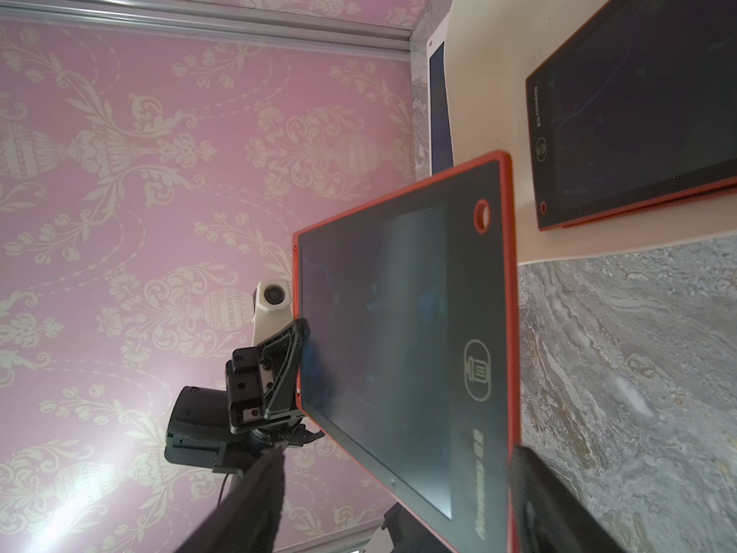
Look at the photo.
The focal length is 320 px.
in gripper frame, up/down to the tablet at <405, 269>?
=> up by 20mm
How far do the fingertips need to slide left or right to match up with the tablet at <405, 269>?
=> right by 4mm
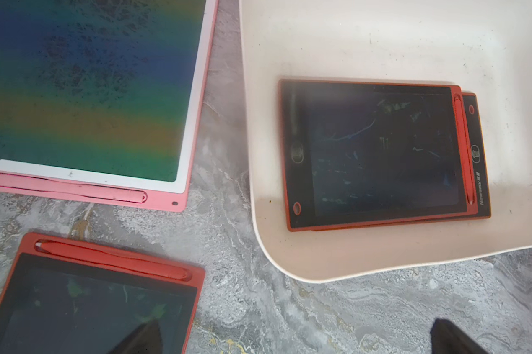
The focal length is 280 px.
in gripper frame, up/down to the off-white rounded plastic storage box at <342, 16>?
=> up by 94mm
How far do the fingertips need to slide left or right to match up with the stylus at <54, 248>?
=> left by 196mm
